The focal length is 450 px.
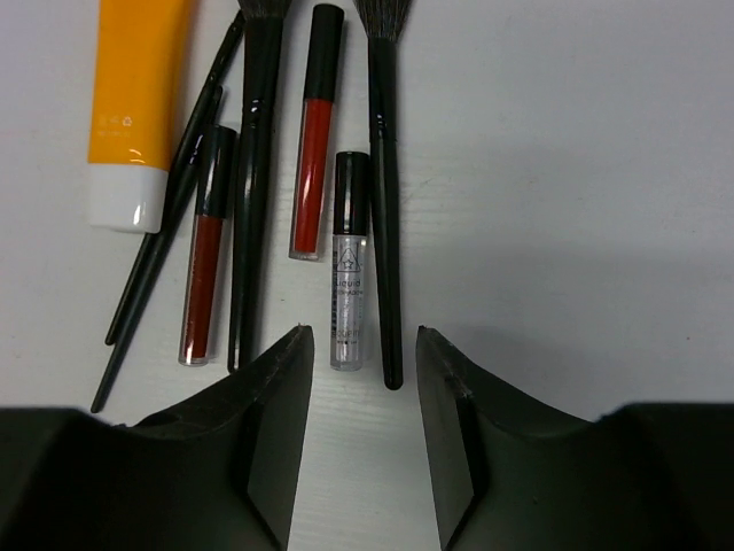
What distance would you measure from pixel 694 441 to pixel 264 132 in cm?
18.1

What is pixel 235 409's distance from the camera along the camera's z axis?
0.08m

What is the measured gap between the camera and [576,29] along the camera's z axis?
0.583ft

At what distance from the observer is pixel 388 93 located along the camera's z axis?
0.589ft

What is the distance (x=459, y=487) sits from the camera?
7.7 centimetres

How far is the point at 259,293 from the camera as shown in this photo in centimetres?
19.9

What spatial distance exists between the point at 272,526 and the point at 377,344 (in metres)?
0.11

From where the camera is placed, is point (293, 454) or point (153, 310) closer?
point (293, 454)

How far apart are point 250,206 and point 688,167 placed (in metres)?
0.18

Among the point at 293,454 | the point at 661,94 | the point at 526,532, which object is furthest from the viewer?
the point at 661,94

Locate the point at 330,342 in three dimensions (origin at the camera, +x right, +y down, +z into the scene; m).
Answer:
(-0.014, 0.029, 0.192)

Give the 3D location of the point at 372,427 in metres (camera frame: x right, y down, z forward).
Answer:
(0.004, 0.067, 0.196)

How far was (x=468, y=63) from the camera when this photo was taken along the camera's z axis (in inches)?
7.22

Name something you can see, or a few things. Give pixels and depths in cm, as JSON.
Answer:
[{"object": "thin black brush", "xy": [384, 195], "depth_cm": 18.1}]

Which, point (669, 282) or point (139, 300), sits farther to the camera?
point (139, 300)

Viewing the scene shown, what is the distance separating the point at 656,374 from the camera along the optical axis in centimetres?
18.1

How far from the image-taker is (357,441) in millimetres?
198

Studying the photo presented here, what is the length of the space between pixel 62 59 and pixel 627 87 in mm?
245
